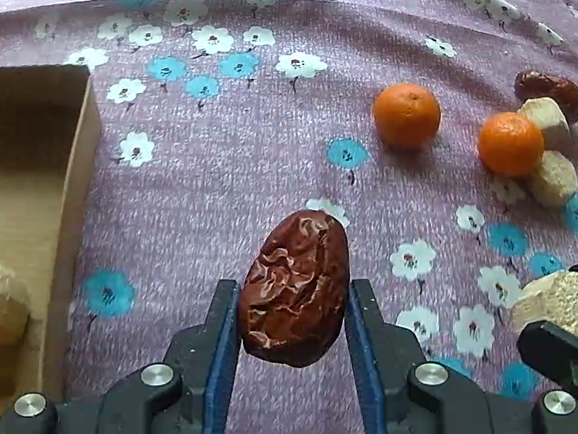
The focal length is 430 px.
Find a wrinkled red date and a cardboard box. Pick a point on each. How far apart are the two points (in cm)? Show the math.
Wrinkled red date: pixel (296, 289), depth ~ 10.7 cm
Cardboard box: pixel (72, 156), depth ~ 15.5 cm
Difference in the image plane ~ 9.6 cm
Depth difference = 15.5 - 10.7 = 4.8 cm
Total distance = sqrt(difference in the image plane**2 + depth difference**2) = sqrt(9.6**2 + 4.8**2) = 10.7 cm
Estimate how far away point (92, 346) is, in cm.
15.3
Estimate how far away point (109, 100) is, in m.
0.22
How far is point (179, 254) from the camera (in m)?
0.18
